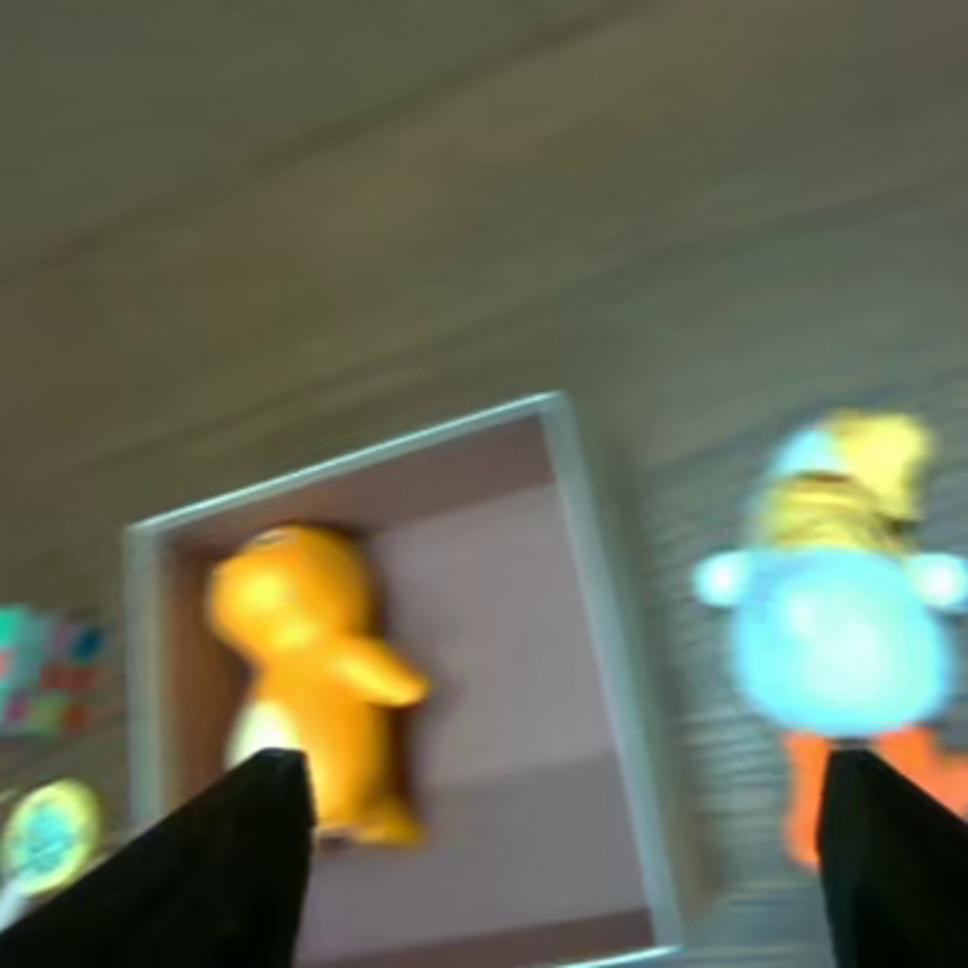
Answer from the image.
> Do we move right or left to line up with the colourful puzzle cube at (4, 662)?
My answer: left.
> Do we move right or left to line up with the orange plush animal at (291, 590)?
My answer: left.
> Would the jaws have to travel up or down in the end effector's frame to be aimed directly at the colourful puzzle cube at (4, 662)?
Move the gripper down.
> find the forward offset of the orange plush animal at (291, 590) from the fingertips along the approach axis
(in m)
I'd say 0.247 m.
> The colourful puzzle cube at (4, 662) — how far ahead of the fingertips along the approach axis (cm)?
26.8 cm ahead.
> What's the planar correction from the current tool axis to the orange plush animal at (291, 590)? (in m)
Shift 0.112 m to the left and 0.126 m down.
